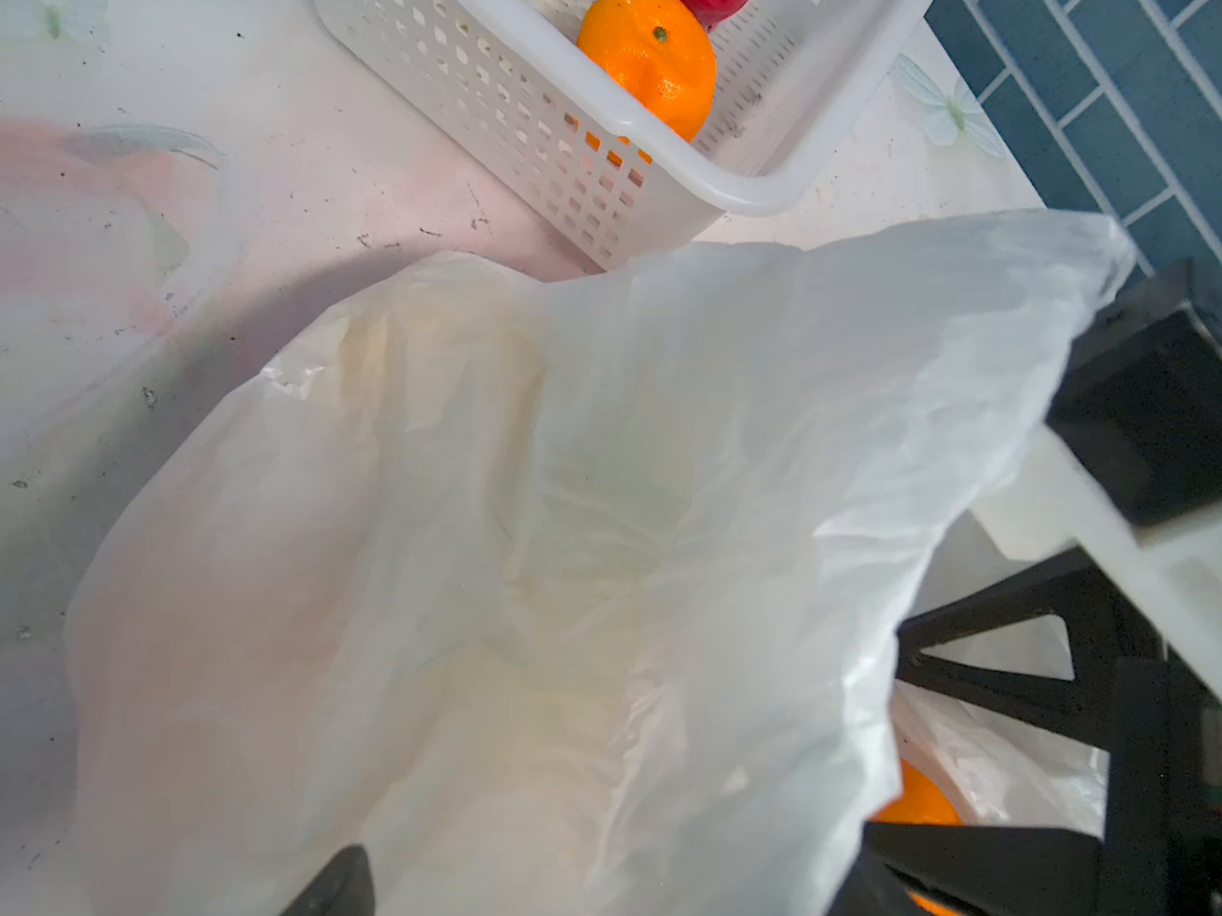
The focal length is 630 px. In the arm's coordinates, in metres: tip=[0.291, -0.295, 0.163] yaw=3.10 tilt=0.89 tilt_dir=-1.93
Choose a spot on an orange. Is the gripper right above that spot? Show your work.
Orange: at (646, 40)
Where the gripper would land: (594, 850)
Error right in the picture ≈ 0.055 m
Error up in the picture ≈ 0.299 m
Picture right, in the arm's axes = (cos(yaw), sin(yaw)) = (cos(3.10), sin(3.10)) = (-0.999, 0.042)
Picture up, in the arm's axes = (-sin(yaw), cos(yaw)) = (-0.042, -0.999)
Move = error right * picture right + error up * picture up = 0.055 * (-0.999, 0.042) + 0.299 * (-0.042, -0.999) = (-0.068, -0.296) m
Goal = tip + move = (0.291, -0.295) + (-0.068, -0.296) = (0.223, -0.591) m
Length of the move = sqrt((-0.068)^2 + (-0.296)^2) = 0.304 m
Lined up (within 0.02 m)? 0.304 >= 0.02, so no
